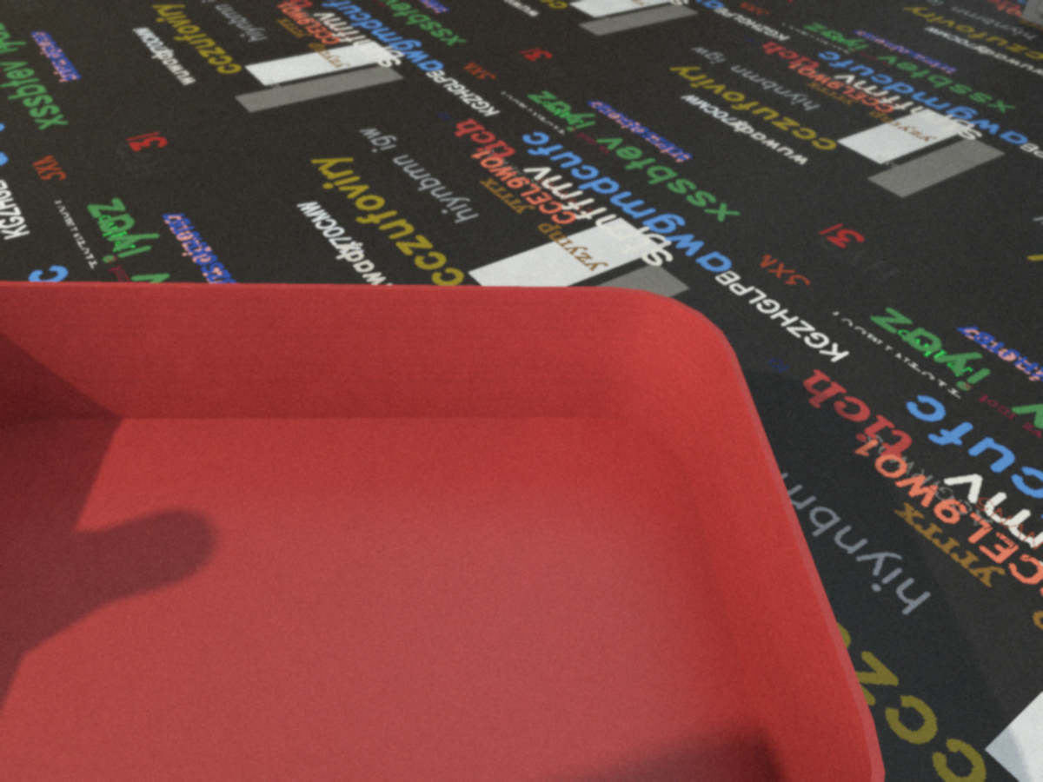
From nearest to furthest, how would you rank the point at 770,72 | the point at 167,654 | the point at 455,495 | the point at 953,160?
the point at 167,654 < the point at 455,495 < the point at 953,160 < the point at 770,72

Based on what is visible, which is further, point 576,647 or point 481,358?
point 481,358

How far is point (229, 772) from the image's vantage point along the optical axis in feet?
0.781

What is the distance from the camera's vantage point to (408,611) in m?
0.280

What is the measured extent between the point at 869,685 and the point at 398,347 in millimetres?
203

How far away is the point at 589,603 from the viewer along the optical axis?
286mm

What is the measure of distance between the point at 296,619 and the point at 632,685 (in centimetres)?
11.2

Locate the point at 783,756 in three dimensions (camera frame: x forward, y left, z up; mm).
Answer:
(236, -75, -104)

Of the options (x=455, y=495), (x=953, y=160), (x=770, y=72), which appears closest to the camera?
(x=455, y=495)

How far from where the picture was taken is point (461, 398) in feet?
1.115

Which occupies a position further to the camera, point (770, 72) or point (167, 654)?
point (770, 72)

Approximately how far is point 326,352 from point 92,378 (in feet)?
0.301

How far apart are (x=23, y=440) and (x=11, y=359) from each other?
0.114 ft

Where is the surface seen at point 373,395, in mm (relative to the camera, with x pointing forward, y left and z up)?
(336, 60, -2)

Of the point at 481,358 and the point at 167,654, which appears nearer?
the point at 167,654

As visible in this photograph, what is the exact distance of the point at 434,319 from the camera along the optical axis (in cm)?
31.1

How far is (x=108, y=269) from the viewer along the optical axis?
0.414 metres

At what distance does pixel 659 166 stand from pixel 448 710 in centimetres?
37.7

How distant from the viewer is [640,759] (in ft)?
0.812

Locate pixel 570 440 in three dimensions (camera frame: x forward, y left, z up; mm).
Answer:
(341, -20, -21)

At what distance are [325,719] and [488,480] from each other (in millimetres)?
108

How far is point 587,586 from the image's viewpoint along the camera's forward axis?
0.953 feet

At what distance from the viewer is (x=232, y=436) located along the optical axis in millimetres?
333
